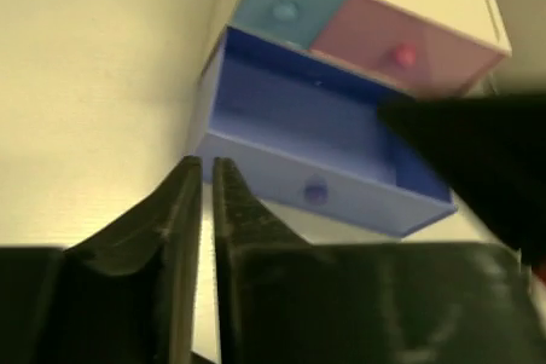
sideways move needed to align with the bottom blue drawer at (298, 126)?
Right 8.1 centimeters.
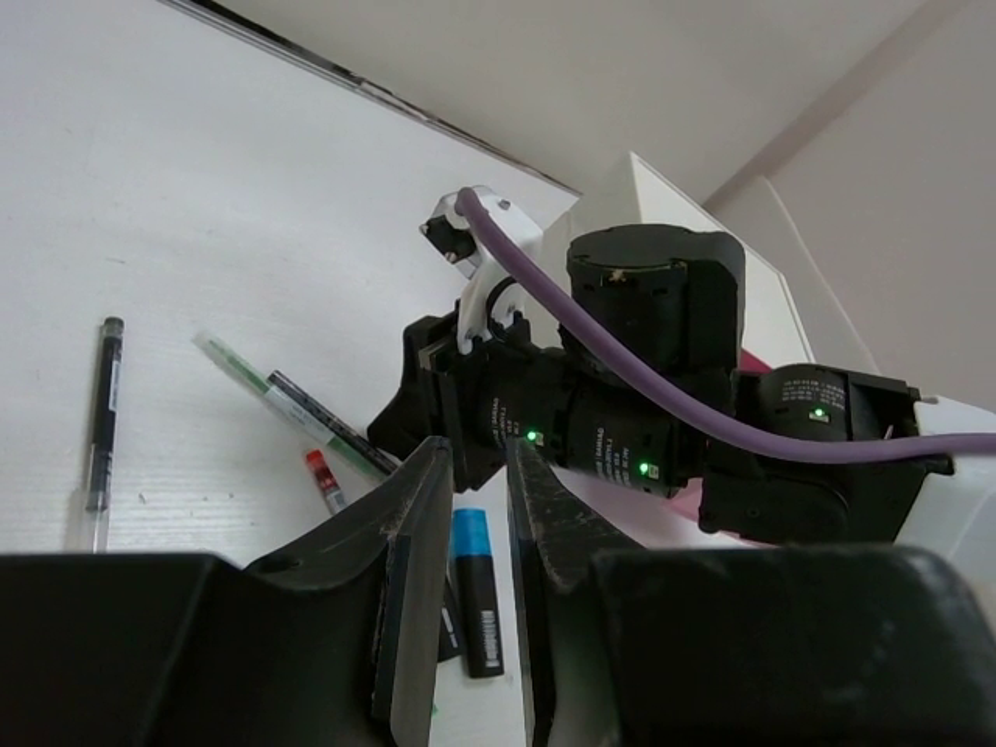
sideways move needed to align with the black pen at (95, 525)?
Left 18.3 centimeters.
